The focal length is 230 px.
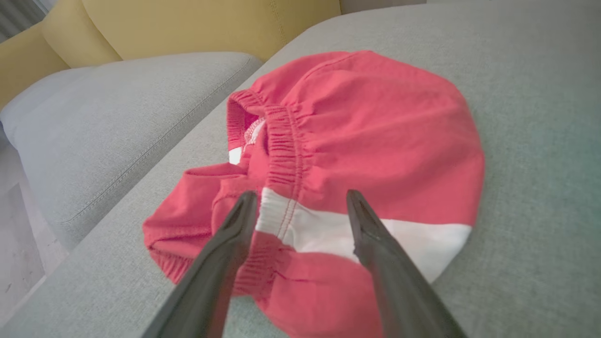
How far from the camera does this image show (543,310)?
101 millimetres

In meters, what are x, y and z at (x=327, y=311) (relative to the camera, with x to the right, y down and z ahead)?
(0.011, 0.056, 0.097)

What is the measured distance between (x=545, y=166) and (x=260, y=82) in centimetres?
20.9

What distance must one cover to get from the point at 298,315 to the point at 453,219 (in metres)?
0.089

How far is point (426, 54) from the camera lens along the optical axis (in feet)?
0.817

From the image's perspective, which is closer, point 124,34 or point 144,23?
point 144,23

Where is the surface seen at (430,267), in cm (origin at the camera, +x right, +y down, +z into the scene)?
(6.2, 4.2, 10.8)

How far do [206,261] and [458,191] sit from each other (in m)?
0.125

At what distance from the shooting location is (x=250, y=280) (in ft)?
0.360

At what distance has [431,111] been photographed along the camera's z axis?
0.139 metres

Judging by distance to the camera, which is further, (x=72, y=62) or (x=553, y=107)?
(x=72, y=62)

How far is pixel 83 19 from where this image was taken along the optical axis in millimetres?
1033

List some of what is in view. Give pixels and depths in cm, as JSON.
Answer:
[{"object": "garment", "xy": [375, 141], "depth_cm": 12.9}]

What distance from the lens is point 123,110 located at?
1.570 feet

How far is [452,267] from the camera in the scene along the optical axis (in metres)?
0.120

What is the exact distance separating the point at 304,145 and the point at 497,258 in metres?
0.119

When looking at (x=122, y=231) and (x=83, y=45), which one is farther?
(x=83, y=45)

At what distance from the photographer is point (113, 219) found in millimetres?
238
